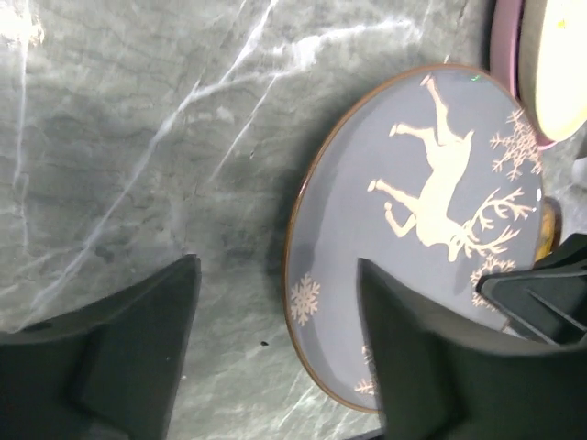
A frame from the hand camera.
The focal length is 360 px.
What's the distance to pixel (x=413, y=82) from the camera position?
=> 0.189 m
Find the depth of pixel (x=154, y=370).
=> 0.101 m
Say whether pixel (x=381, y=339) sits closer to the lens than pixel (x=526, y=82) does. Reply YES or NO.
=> YES
